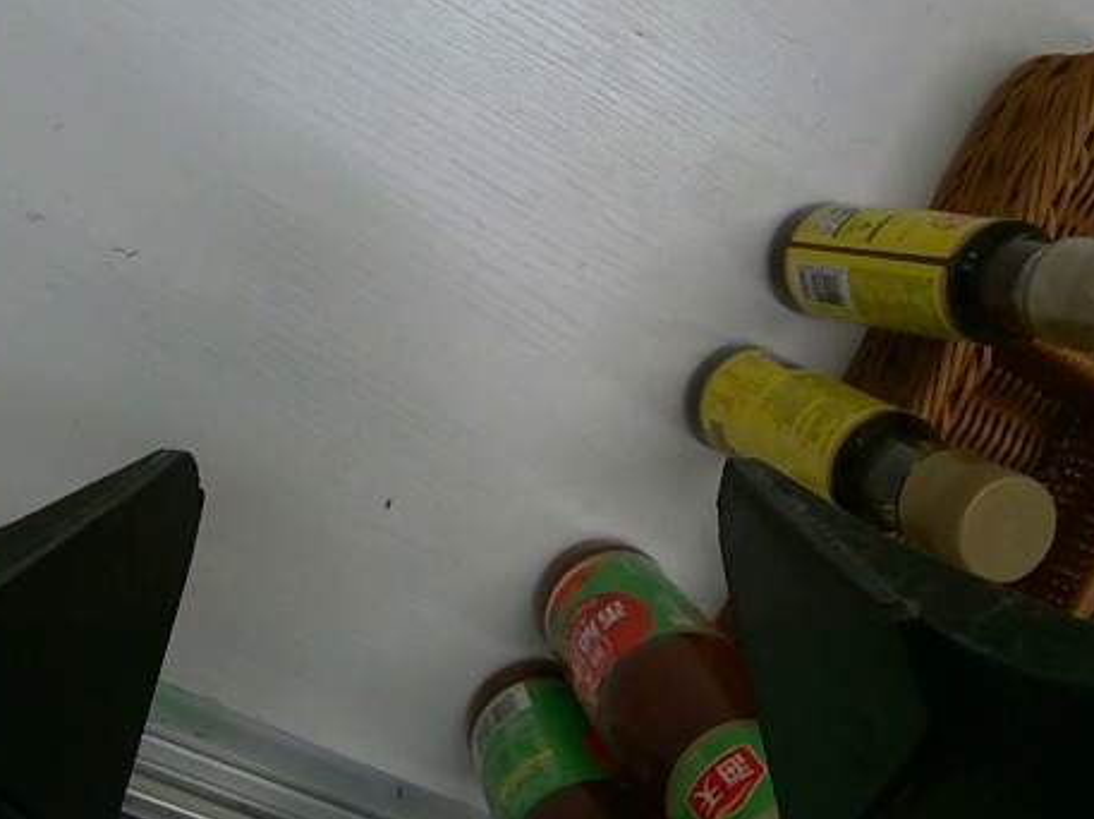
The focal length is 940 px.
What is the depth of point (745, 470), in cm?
13.6
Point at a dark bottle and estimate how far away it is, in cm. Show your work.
Location: (918, 271)
Endpoints: (977, 340), (990, 218)
Apparent span = √((990 - 977)² + (340 - 218)²) = 123 px
Real span ≈ 3.4 cm
Depth = focal length · real span / apparent span = 940 · 3.4 / 123 = 26.0 cm
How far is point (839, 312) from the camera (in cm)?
32.9
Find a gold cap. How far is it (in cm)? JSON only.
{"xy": [970, 511], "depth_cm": 22.2}
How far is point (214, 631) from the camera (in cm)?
34.8
